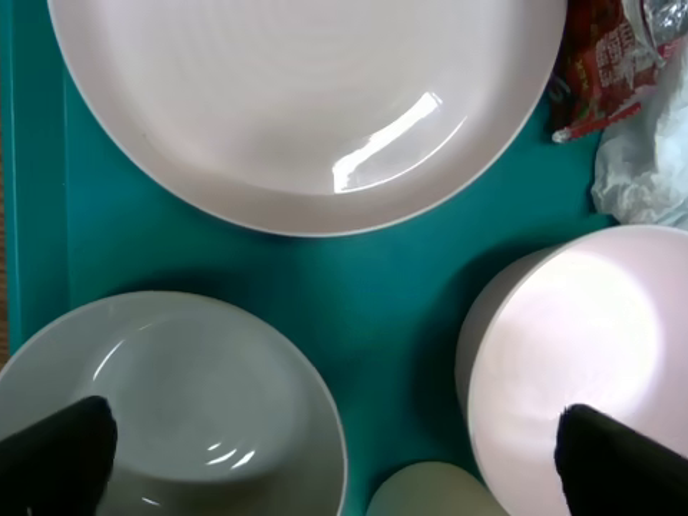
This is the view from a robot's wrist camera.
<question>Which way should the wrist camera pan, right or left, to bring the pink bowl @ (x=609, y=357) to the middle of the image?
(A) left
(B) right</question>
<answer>(B) right</answer>
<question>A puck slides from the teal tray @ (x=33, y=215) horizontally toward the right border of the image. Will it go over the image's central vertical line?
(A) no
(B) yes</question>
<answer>(B) yes</answer>
